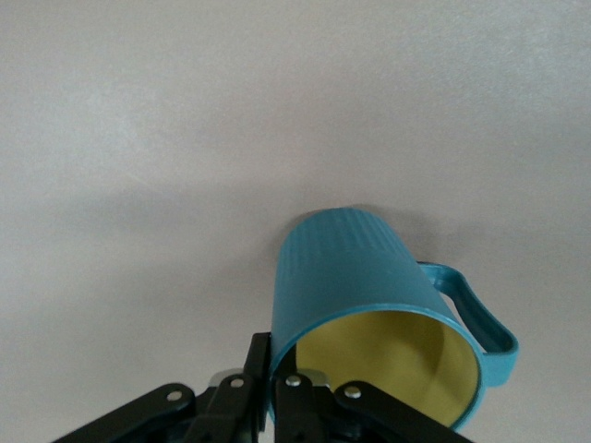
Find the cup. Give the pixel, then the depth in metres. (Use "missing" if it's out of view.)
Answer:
(369, 295), 0.12 m
